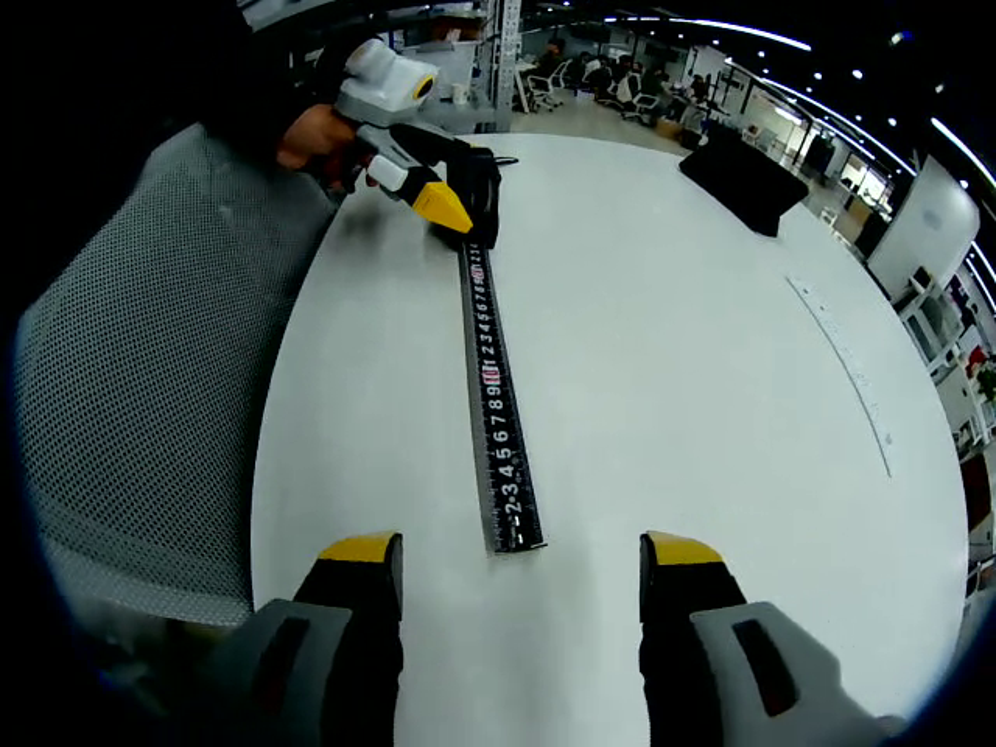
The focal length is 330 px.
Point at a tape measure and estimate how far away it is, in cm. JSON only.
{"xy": [509, 509], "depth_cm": 15.4}
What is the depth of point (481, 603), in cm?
14.0
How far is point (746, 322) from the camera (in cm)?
26.3
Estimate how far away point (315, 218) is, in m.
0.301
